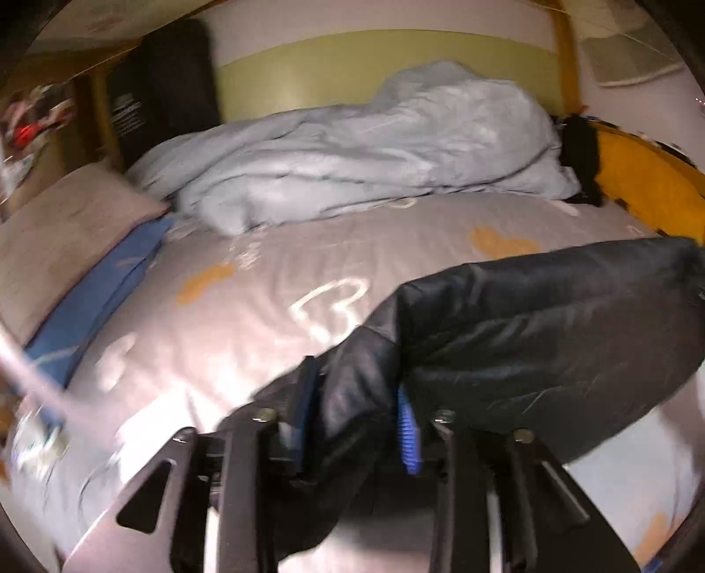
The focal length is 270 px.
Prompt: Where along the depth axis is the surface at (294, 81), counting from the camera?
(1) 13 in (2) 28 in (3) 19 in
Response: 2

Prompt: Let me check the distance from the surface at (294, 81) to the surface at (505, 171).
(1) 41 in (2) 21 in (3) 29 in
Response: 3

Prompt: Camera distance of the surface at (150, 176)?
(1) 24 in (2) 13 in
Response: 1

